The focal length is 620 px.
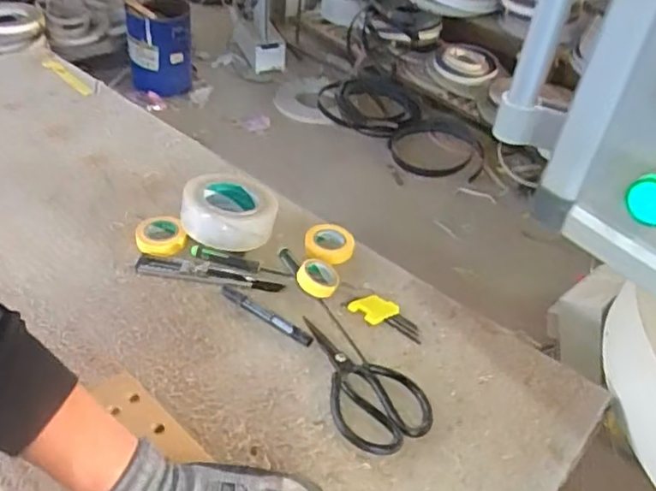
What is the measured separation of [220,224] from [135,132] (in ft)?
1.107

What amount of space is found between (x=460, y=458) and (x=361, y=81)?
2307 mm

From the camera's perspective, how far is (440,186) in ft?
8.222

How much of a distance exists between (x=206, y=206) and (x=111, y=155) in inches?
10.58

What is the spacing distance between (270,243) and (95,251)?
22.3 cm

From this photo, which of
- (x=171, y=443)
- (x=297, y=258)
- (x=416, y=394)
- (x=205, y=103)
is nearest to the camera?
(x=171, y=443)

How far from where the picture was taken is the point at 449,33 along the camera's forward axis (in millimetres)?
2552

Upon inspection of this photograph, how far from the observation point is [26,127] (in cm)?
98.2

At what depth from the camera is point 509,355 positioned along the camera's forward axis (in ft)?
2.372

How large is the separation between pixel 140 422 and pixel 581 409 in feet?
1.499

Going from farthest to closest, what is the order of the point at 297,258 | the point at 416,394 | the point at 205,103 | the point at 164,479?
the point at 205,103 > the point at 297,258 > the point at 416,394 > the point at 164,479

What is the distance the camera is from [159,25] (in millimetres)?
2489

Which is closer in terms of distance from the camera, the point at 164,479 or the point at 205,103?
the point at 164,479

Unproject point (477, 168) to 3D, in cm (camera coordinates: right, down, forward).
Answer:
(60.7, -31.5, 254.0)

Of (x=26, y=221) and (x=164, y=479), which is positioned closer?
(x=164, y=479)

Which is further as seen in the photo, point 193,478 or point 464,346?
point 464,346

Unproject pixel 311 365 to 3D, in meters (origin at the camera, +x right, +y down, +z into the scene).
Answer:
(-0.018, 0.132, 0.688)

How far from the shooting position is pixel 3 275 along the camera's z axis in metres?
0.746

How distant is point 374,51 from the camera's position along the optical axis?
2.835 m

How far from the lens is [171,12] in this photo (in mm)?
2393

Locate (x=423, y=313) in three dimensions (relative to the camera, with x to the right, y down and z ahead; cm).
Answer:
(11.8, 8.4, 77.0)

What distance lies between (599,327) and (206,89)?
227.0 cm

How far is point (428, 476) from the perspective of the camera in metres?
0.596
